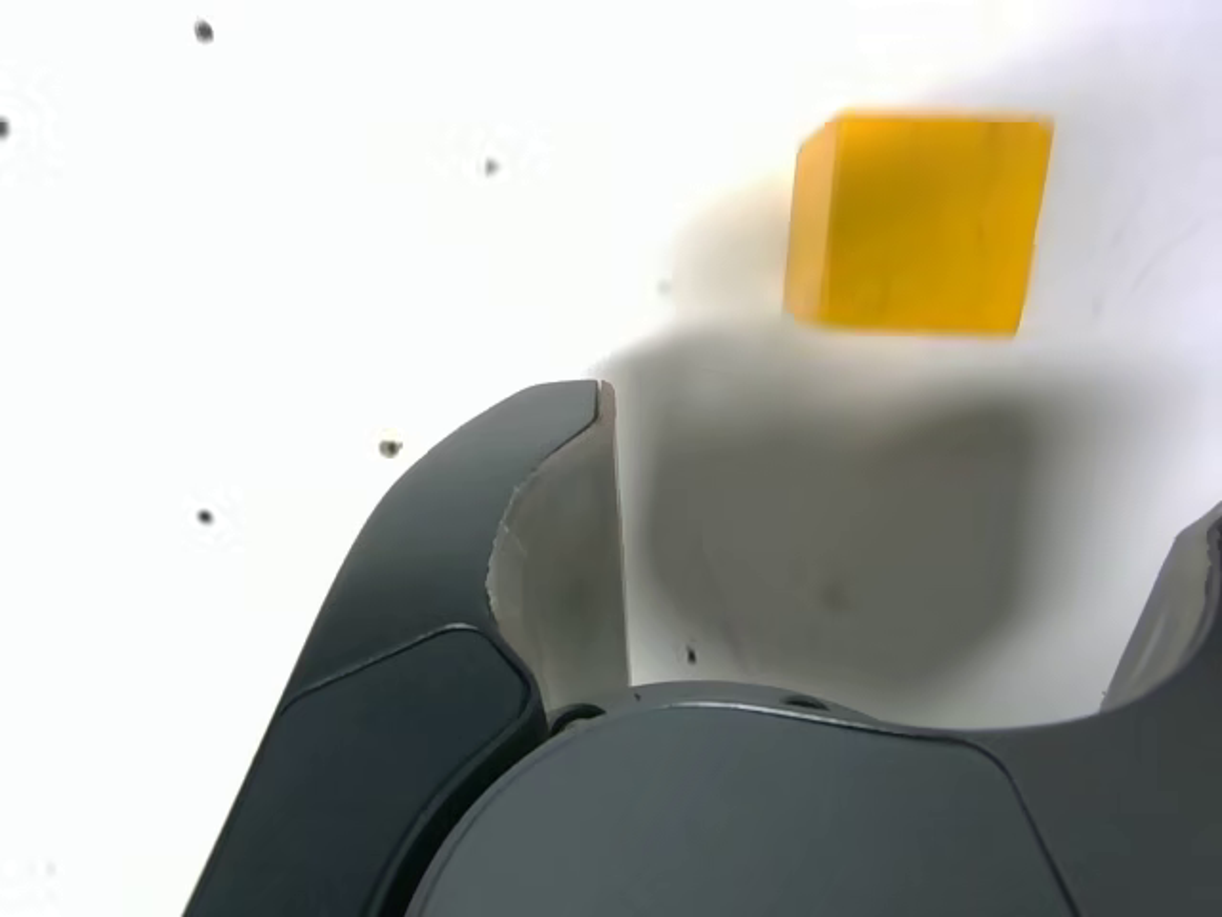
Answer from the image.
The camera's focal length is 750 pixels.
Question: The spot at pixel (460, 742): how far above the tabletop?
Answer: 134 mm

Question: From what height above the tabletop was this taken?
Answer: 191 mm

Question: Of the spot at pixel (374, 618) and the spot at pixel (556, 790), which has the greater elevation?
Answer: the spot at pixel (556, 790)

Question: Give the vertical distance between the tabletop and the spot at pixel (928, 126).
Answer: 36 mm

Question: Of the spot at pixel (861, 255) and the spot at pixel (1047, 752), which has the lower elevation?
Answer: the spot at pixel (861, 255)

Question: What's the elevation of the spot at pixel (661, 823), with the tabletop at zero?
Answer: 144 mm

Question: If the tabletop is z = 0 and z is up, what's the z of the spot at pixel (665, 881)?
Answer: 148 mm

